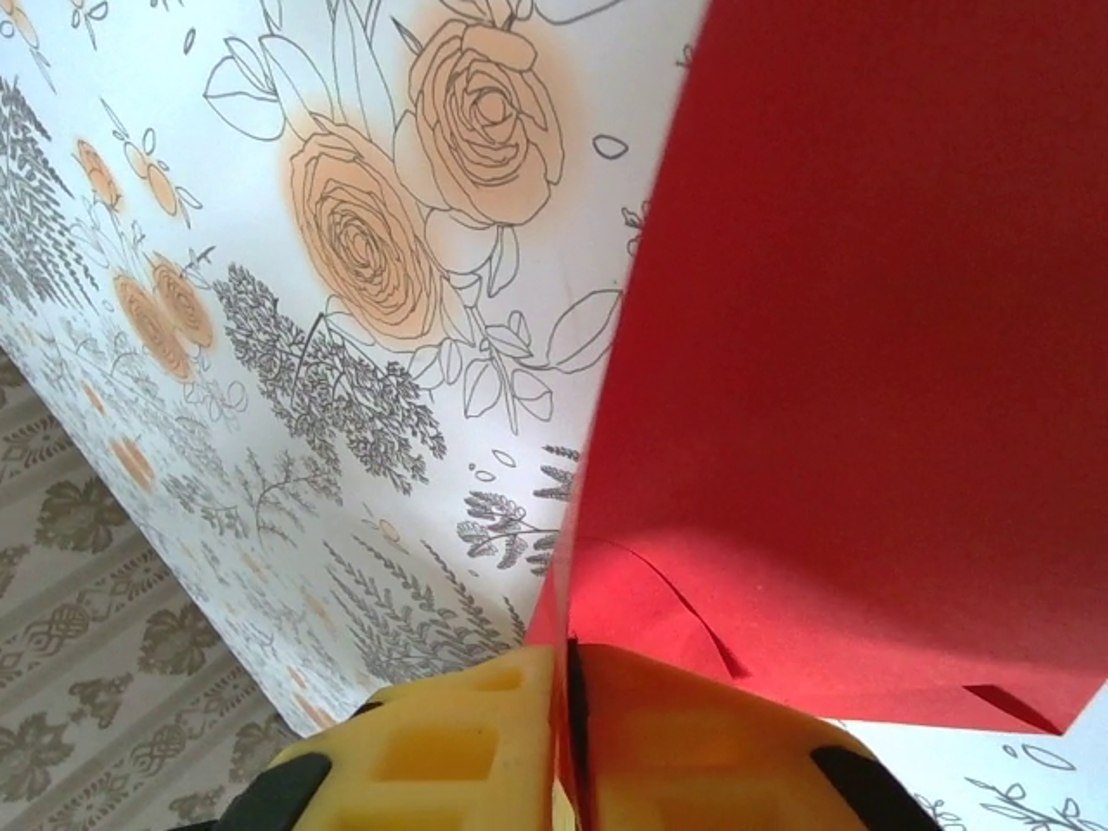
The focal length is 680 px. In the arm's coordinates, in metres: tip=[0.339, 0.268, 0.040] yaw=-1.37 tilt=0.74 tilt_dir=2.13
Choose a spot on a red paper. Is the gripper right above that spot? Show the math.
Red paper: at (849, 449)
Going straight down, the gripper lands at: (669, 558)
Offset right in the picture ≈ 0.019 m
Offset up in the picture ≈ 0.034 m
Picture right, in the arm's axes = (cos(yaw), sin(yaw)) = (cos(-1.37), sin(-1.37)) = (0.199, -0.980)
Picture up, in the arm's axes = (-sin(yaw), cos(yaw)) = (0.980, 0.199)
Move = offset right * picture right + offset up * picture up = 0.019 * (0.199, -0.980) + 0.034 * (0.980, 0.199) = (0.037, -0.012) m
New position = tip + move = (0.339, 0.268) + (0.037, -0.012) = (0.376, 0.256) m
Length of the move = sqrt(0.037^2 + (-0.012)^2) = 0.039 m
Lined up (within 0.02 m)? 0.039 >= 0.02, so no
